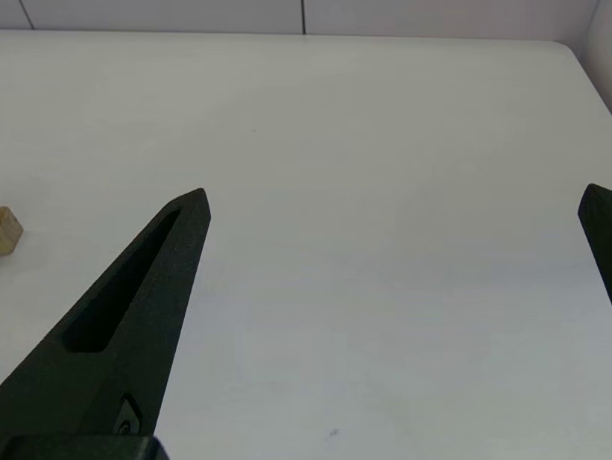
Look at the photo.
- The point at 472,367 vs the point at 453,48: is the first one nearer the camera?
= Yep
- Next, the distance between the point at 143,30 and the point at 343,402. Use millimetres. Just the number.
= 592
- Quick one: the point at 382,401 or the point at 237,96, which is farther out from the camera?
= point at 237,96
